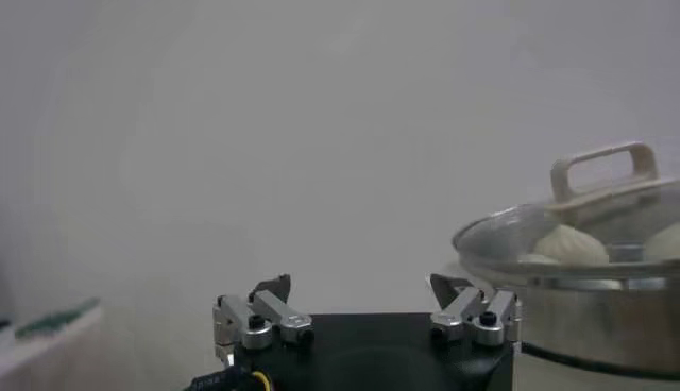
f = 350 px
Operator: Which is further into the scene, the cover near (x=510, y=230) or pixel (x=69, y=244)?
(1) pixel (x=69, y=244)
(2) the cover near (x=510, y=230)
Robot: (1) pixel (x=69, y=244)
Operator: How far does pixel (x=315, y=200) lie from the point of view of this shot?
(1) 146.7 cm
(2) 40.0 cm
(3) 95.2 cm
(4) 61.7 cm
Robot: (4) 61.7 cm
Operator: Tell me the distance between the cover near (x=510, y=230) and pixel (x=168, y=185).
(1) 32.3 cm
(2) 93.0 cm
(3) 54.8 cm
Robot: (3) 54.8 cm
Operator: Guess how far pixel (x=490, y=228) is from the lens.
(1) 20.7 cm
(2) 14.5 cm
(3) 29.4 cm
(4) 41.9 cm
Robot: (4) 41.9 cm
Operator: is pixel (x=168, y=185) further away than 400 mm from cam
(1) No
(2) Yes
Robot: (2) Yes
